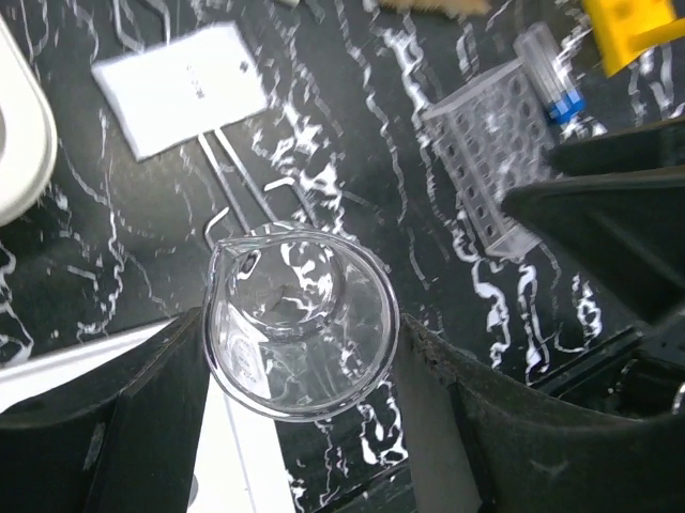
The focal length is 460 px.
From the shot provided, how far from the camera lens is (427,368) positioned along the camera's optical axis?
0.10 m

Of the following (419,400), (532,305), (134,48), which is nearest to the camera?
(419,400)

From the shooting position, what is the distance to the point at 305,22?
321 millimetres

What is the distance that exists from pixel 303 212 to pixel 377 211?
60mm

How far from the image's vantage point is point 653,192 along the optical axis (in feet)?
0.58

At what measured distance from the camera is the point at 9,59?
136 mm

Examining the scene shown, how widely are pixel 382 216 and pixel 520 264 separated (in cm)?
14.5

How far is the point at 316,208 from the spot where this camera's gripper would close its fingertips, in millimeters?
196

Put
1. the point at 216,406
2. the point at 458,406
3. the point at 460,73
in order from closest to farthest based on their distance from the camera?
the point at 458,406, the point at 216,406, the point at 460,73

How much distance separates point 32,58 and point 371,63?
0.22 meters

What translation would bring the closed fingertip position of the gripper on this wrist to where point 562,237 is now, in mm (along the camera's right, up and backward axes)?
(107, 27, -56)

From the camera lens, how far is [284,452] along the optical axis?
0.34 metres

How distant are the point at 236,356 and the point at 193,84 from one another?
21.3cm

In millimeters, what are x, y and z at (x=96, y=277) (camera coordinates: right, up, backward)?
(-155, -13, -281)

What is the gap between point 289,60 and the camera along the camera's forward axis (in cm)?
31.9

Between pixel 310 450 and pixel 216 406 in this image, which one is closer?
pixel 216 406

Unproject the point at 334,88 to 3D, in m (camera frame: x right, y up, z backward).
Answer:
(-0.006, 0.121, -0.334)

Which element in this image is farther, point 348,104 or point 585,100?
point 585,100

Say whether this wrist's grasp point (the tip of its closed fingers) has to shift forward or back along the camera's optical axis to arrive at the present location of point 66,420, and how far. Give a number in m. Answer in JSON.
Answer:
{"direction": "back", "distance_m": 0.093}

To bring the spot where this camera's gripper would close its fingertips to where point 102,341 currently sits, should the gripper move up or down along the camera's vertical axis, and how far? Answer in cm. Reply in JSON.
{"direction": "down", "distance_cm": 3.5}

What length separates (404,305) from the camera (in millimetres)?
376

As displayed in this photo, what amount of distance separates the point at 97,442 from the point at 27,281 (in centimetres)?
25.9

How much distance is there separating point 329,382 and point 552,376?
37.4 cm

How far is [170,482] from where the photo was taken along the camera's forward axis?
0.09m

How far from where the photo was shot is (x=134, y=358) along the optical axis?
9.6 cm

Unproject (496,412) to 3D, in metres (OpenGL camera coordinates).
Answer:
(0.022, -0.023, -0.069)

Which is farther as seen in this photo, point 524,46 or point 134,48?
point 524,46
